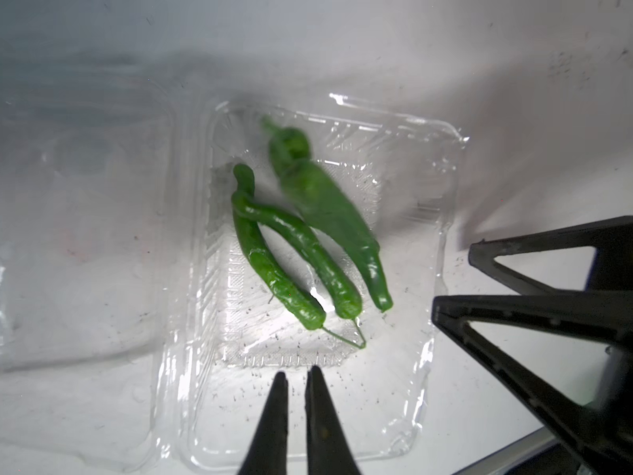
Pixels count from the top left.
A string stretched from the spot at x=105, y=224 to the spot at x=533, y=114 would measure 29.2 centimeters.
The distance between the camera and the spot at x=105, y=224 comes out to 14.2 centimeters.
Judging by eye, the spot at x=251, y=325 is 17.6 centimeters from the camera.
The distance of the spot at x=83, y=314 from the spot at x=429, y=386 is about 25.0 centimeters.
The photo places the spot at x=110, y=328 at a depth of 15.2 centimeters.
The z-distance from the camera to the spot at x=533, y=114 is 20.4 centimeters.
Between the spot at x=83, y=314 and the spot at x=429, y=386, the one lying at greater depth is the spot at x=429, y=386.
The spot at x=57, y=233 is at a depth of 13.6 centimeters.
